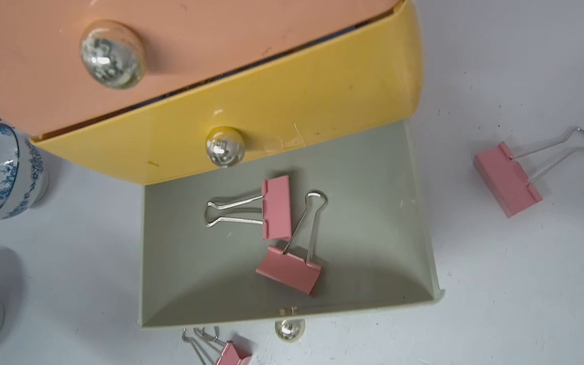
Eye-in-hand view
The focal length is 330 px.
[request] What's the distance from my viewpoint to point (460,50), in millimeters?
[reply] 302 mm
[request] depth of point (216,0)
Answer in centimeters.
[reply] 11.9 cm
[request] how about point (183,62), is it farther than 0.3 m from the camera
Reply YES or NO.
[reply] NO
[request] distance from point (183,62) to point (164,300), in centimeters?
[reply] 18.7 cm
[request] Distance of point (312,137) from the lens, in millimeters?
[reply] 207 mm
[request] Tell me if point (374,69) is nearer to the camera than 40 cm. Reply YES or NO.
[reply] YES
